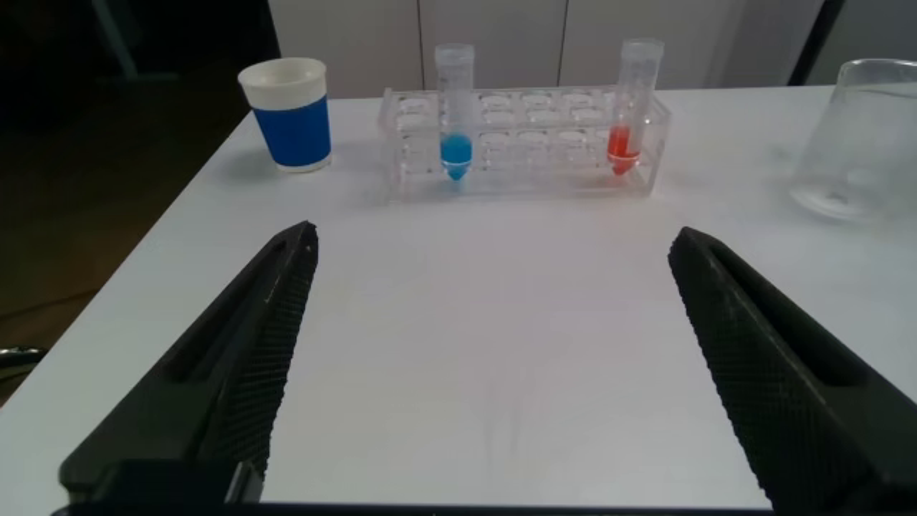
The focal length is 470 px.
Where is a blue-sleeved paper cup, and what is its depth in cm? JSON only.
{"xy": [284, 88], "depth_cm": 39.8}
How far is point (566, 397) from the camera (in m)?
0.260
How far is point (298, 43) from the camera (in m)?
1.117
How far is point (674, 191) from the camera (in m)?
0.417
